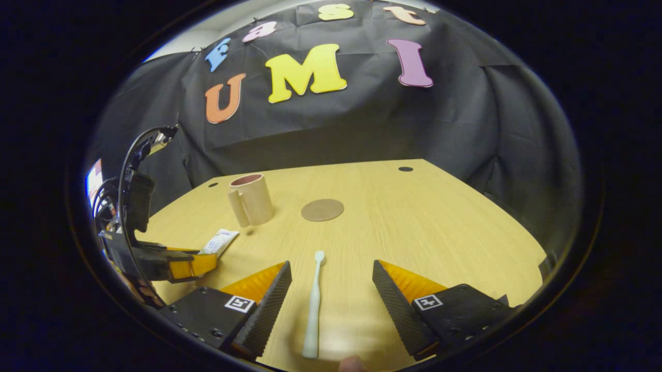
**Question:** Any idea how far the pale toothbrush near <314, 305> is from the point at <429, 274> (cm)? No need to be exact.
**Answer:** about 14cm

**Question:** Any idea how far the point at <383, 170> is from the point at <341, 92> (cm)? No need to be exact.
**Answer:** about 38cm

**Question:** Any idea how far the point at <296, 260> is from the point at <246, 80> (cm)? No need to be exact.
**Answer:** about 92cm

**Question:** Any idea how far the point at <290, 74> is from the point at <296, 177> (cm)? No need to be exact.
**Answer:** about 54cm

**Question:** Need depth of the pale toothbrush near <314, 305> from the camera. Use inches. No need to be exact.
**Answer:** about 5in

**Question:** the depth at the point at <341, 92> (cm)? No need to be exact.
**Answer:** about 54cm

